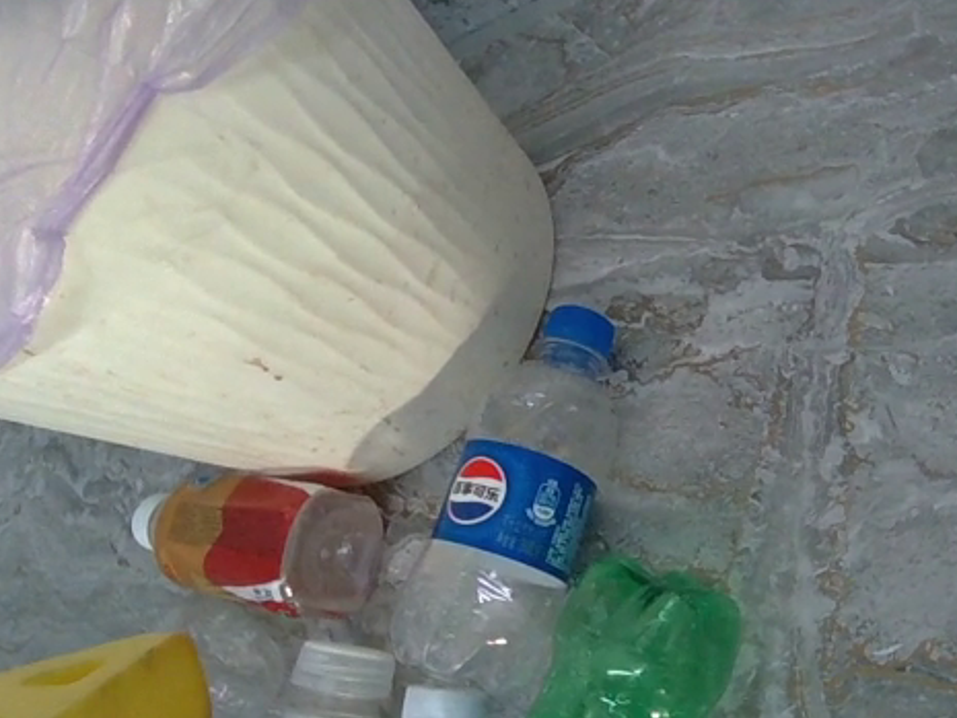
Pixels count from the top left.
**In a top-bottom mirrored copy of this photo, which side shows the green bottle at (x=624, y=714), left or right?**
Right.

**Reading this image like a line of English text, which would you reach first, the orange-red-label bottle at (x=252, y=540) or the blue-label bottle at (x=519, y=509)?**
The orange-red-label bottle.

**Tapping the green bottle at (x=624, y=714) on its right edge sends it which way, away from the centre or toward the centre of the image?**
Toward the centre.

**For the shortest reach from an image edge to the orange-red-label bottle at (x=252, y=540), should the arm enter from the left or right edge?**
Left.

